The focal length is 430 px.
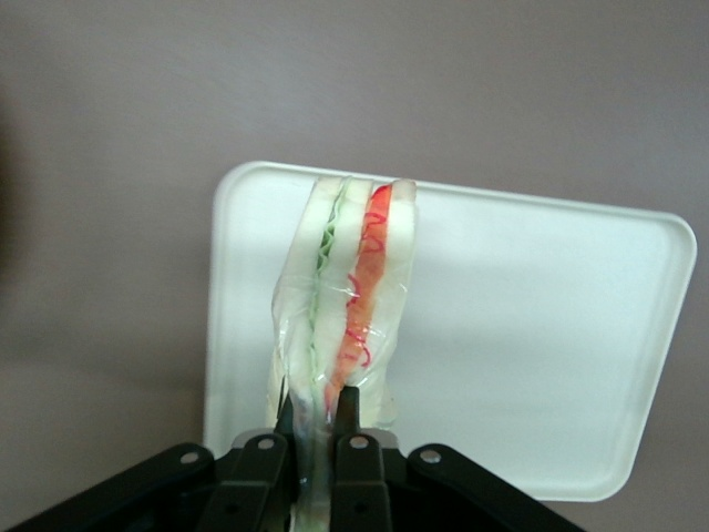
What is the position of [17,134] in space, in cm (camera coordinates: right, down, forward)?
(-23.1, -9.3, 29.1)

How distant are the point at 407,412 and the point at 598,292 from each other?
188 millimetres

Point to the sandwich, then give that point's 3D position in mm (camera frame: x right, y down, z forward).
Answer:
[349,294], at (-3, 9, 172)

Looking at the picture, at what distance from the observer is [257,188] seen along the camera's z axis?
310 mm

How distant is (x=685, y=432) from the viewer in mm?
395

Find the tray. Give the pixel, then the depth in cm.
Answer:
(532, 333), 35.5 cm

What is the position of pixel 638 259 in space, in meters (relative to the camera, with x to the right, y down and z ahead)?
(0.230, -0.010, 0.349)

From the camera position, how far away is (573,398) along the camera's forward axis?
0.373 meters

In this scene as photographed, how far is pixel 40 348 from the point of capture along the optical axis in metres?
0.326

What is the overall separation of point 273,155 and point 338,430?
0.758 ft

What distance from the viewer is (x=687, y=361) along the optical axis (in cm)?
37.7

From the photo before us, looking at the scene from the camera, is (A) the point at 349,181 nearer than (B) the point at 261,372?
Yes

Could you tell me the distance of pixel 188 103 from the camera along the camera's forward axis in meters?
0.297

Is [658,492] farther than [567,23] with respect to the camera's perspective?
Yes

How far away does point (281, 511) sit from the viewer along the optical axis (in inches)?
4.31

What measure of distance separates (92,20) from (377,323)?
0.282 m

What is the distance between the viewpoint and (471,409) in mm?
367

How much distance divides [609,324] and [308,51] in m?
0.322

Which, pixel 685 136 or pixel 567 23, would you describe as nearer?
pixel 567 23
